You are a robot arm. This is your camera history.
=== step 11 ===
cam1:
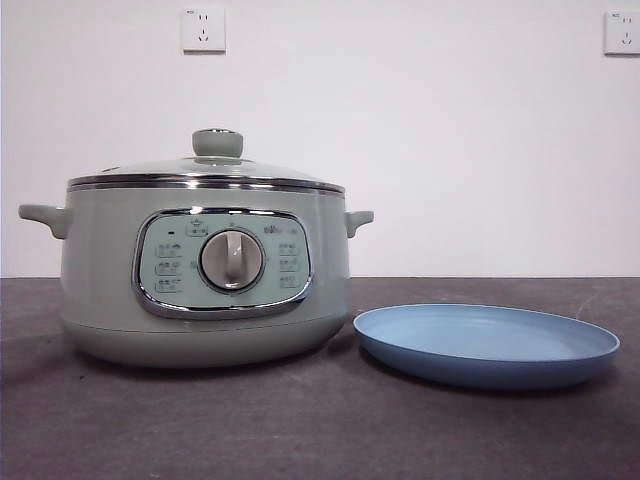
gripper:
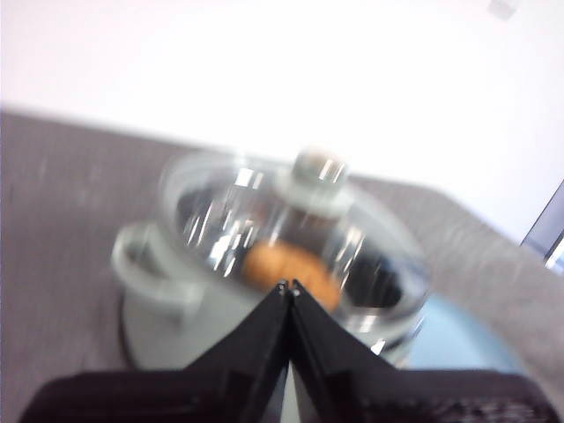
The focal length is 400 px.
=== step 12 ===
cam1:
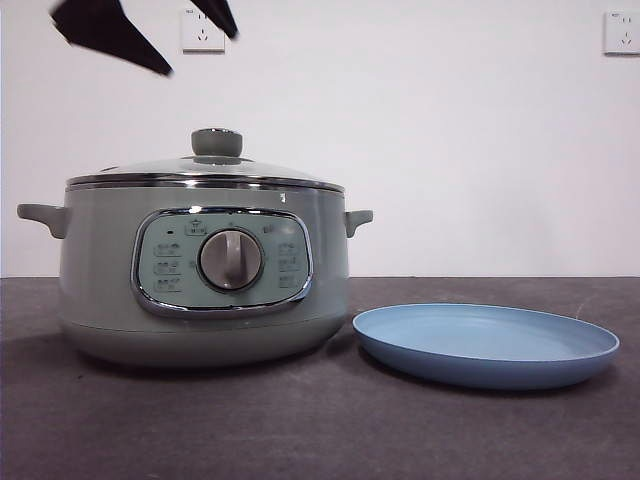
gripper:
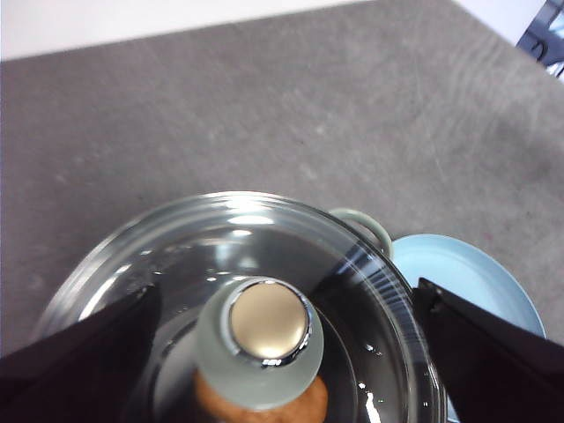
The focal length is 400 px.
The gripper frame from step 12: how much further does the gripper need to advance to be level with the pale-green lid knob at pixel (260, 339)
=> About 1.8 inches, forward only.
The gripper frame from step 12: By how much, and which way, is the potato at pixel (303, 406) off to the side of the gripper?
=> Approximately 0.4 inches to the right.
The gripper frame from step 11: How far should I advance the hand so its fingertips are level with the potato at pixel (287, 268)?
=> That'd be 7.8 inches.
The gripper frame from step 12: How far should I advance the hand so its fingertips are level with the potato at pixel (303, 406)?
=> Roughly 3.4 inches ahead of the tips.
